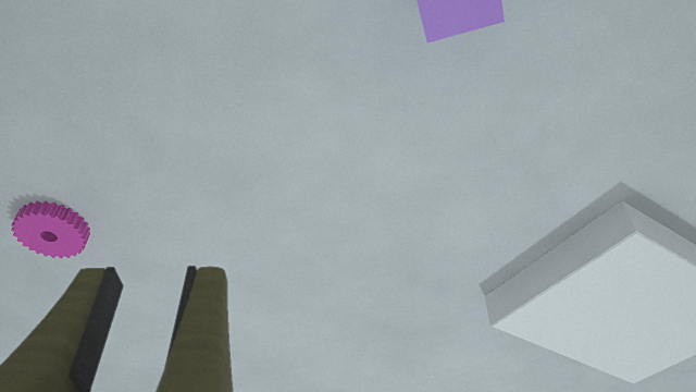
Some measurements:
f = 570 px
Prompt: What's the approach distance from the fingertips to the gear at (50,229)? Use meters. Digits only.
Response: 0.112

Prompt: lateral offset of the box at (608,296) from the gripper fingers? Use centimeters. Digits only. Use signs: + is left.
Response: -18.5

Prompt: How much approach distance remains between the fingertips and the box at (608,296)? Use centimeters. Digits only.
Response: 9.6

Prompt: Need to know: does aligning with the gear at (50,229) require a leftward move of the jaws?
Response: yes

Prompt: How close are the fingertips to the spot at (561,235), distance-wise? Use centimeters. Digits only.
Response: 23.6

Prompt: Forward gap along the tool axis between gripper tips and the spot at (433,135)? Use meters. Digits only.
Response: 0.119

